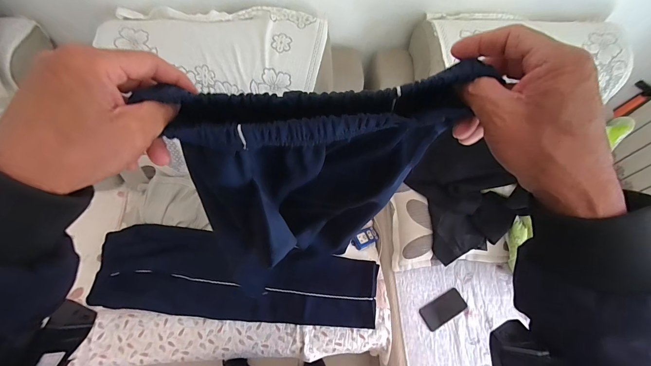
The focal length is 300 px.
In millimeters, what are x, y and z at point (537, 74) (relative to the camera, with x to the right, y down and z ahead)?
(138, -70, 194)

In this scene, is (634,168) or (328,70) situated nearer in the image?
(328,70)

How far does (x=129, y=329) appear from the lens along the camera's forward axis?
91.6 cm

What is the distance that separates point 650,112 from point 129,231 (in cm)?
211.9

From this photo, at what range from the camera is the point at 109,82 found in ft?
0.622

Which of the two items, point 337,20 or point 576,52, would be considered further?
point 337,20

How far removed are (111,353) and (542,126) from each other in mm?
1177

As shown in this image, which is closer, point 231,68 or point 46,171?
point 46,171

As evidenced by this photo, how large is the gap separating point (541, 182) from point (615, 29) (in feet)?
3.865

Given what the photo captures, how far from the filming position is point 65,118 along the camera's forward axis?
17.0 centimetres

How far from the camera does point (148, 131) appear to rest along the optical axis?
0.675 ft

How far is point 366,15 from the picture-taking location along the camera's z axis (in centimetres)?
100.6

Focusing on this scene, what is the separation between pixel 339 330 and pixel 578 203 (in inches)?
35.22

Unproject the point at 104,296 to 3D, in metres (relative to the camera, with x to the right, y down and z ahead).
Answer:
(-0.690, 0.354, 0.933)

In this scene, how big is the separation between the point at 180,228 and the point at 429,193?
854 mm

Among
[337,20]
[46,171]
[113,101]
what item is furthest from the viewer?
[337,20]

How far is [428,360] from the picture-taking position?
91.6 centimetres

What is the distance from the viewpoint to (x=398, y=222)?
3.377ft

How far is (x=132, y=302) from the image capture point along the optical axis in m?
0.941

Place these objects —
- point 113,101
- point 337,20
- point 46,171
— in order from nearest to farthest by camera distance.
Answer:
1. point 46,171
2. point 113,101
3. point 337,20

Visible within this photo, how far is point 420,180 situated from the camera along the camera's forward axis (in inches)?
40.09

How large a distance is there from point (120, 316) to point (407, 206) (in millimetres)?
982

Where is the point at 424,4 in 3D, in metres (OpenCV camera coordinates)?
(0.316, -0.569, 0.954)
